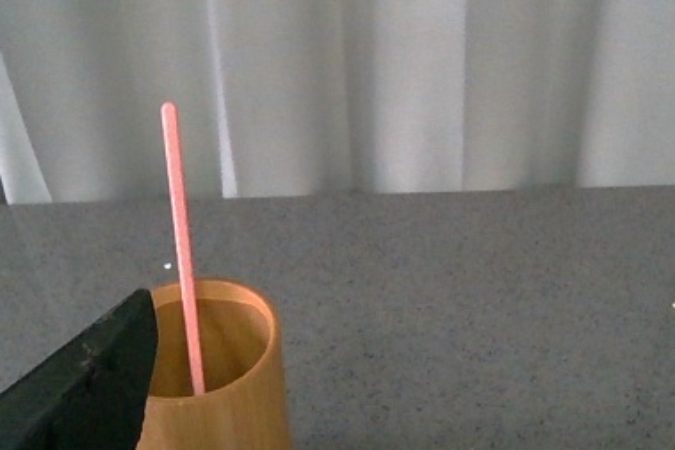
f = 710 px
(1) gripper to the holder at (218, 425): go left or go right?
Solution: left
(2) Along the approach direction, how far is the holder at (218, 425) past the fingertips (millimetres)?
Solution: 126
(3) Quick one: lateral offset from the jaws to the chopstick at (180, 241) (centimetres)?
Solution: 10.4 to the left
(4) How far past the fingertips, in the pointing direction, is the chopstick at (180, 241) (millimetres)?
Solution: 203
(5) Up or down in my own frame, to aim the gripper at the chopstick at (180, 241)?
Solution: down
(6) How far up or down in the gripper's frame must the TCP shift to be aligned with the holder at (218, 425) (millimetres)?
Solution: 183 down
